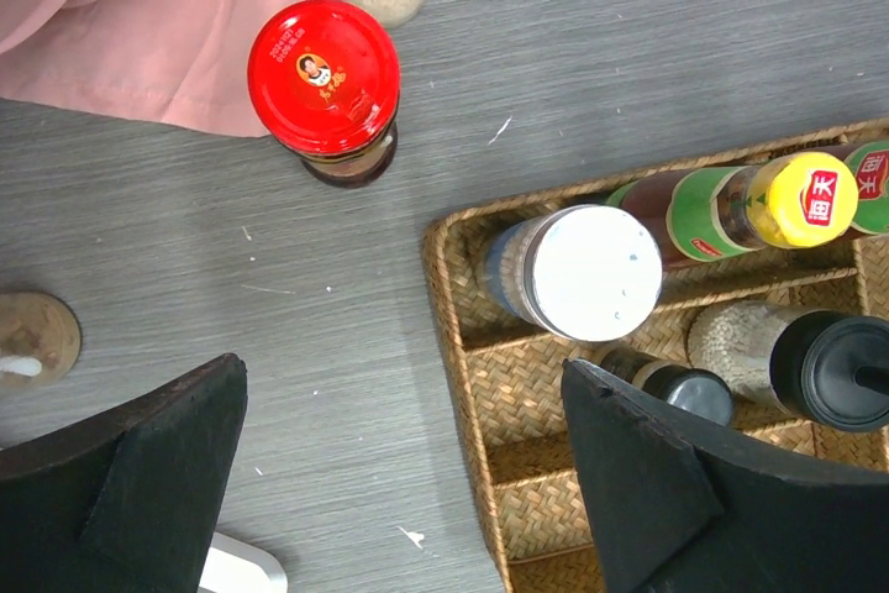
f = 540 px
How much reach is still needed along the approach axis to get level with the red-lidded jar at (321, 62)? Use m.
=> 0.140m.
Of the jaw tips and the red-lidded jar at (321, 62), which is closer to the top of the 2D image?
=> The red-lidded jar at (321, 62).
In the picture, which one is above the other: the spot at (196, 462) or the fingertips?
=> The fingertips.
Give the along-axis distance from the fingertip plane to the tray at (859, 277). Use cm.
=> 13.1cm.
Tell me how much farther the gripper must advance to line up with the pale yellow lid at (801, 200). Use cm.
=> 6.0cm.
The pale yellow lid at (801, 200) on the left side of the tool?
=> No.
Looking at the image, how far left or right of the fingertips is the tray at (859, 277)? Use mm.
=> Right by 272mm.
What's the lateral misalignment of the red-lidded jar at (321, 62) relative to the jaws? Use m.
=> Left by 0.036m.
